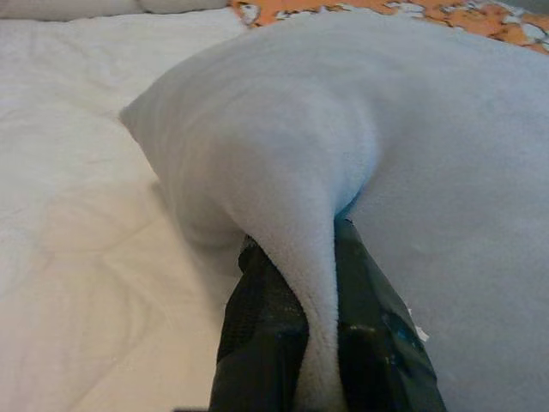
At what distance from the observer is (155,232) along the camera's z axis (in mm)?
320

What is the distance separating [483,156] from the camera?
0.346 feet

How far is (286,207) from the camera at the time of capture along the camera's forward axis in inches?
2.62

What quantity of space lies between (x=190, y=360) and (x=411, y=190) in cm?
19.7

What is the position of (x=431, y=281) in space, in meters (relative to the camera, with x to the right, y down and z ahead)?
(0.038, 0.018, 0.086)

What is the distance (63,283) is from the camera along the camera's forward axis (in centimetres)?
27.7

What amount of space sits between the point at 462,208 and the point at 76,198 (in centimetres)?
36.1

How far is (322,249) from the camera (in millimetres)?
63

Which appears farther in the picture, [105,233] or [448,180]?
[105,233]

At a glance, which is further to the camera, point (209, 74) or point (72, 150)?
point (72, 150)

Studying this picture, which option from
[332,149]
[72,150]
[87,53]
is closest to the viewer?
[332,149]

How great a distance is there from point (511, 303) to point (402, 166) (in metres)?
0.046

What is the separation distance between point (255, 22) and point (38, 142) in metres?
0.538

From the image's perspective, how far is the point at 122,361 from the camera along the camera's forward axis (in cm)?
23.3

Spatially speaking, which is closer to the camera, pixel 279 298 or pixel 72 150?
pixel 279 298

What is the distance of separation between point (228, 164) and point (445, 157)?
6.7 centimetres

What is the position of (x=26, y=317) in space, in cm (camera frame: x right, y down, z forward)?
(-18.4, 8.0, 25.5)

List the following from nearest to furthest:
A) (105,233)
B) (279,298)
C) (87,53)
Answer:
1. (279,298)
2. (105,233)
3. (87,53)

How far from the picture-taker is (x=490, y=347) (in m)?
0.075

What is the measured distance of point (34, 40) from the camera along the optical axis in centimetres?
68.5

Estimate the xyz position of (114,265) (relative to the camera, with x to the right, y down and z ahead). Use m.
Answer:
(-0.136, 0.049, 0.291)

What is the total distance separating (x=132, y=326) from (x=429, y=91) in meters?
0.239

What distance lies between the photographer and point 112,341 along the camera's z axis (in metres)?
0.243
